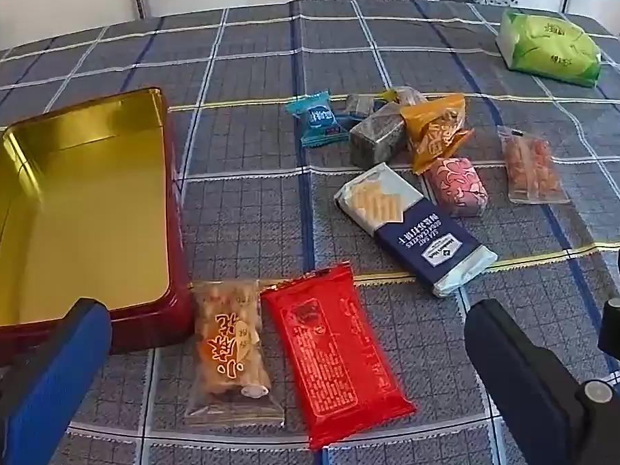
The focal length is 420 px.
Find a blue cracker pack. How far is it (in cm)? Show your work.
Location: (311, 110)
Edges: (304, 96), (327, 144)
Size in the image = √((327 − 304)² + (144 − 96)²) = 53 px
True size ≈ 5.2 cm
Distance from the camera = focal length × true size ÷ size in the image = 420 × 5.2 ÷ 53 = 41.2 cm
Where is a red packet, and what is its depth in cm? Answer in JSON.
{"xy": [349, 390], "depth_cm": 21.5}
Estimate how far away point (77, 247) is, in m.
0.31
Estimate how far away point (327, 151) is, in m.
0.38
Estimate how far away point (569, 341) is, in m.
0.23
